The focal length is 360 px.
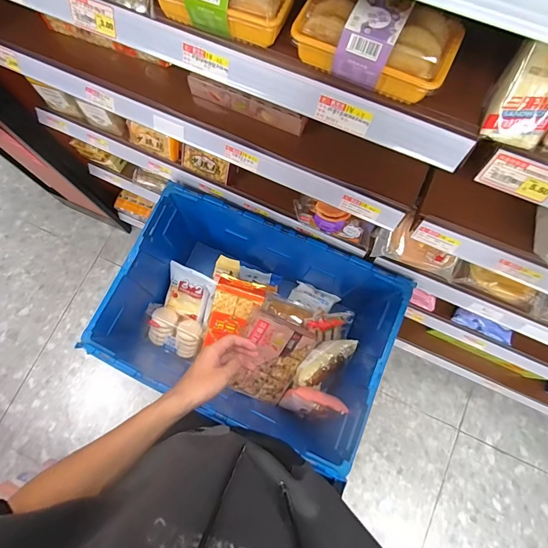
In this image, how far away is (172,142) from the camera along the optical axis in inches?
30.79

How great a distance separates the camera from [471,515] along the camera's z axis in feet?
4.651

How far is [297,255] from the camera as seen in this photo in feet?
3.334

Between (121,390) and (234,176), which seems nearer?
(234,176)

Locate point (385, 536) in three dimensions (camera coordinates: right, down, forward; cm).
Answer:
(39.1, 93.4, 139.5)

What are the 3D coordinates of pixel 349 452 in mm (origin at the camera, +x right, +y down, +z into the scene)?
(142, 340, 734)

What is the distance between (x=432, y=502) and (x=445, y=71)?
1532mm

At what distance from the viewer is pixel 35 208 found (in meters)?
1.619

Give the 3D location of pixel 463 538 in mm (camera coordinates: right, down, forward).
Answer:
(666, 933, 1403)

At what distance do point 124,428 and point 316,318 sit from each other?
0.578 m

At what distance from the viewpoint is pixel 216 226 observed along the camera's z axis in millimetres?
979

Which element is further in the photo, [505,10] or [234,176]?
[234,176]

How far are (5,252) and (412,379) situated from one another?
1847 mm

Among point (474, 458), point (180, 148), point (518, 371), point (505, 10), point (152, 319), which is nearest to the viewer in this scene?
point (505, 10)

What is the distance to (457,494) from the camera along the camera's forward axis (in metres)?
1.427

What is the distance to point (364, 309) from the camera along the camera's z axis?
3.195 feet

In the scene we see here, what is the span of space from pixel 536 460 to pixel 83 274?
1.952m

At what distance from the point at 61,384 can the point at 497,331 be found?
5.082 feet

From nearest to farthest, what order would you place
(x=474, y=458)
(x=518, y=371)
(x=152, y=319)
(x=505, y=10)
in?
1. (x=505, y=10)
2. (x=152, y=319)
3. (x=518, y=371)
4. (x=474, y=458)

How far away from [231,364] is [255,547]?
31.8cm

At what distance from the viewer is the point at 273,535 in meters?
0.279

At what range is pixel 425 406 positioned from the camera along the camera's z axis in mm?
1490

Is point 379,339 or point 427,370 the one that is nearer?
point 379,339
